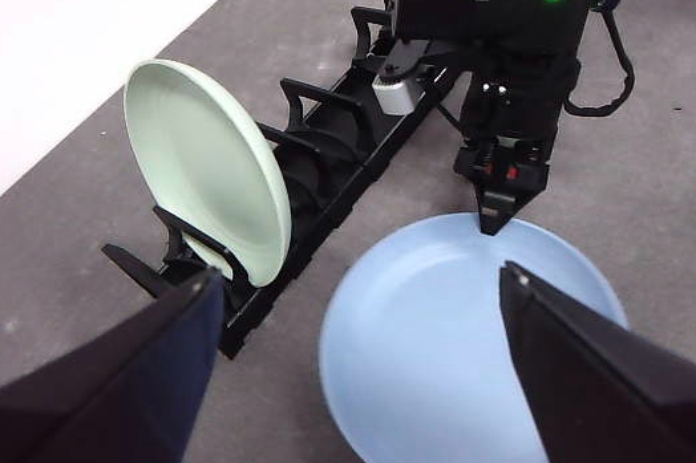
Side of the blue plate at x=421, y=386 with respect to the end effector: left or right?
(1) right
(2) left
1
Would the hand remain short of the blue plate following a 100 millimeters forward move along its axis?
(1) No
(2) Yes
2
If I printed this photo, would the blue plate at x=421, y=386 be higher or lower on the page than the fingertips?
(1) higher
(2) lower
2
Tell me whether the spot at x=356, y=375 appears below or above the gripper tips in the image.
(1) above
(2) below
2
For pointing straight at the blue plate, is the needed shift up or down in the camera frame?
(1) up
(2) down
2
